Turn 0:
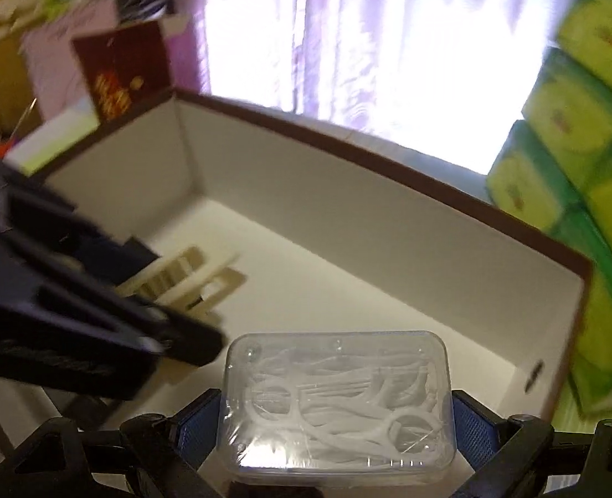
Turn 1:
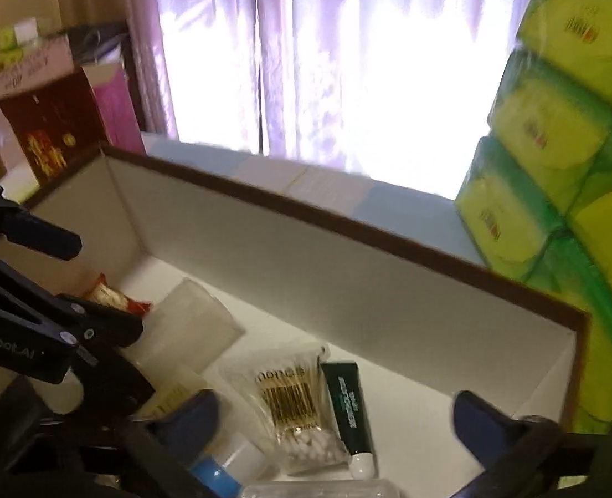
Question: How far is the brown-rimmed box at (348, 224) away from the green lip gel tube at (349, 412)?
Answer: Roughly 0.110 metres in a straight line.

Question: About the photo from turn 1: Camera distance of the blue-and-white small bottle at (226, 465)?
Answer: The camera is 0.195 metres from the blue-and-white small bottle at (226, 465).

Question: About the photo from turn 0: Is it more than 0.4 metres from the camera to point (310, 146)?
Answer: no

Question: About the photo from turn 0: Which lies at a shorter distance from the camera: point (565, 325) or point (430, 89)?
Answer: It's point (565, 325).

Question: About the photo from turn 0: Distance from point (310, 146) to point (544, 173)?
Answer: I get 0.190 metres.

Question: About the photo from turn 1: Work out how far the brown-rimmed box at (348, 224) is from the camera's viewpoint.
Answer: I'd say 0.194 metres.

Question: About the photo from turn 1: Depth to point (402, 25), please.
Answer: Estimated at 0.972 metres.

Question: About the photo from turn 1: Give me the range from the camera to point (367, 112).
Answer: The depth is 1.188 metres.

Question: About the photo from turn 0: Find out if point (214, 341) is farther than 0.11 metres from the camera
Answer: yes

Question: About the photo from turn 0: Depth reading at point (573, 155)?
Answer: Around 0.258 metres.

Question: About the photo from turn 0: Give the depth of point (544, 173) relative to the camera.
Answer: It's 0.291 metres away.

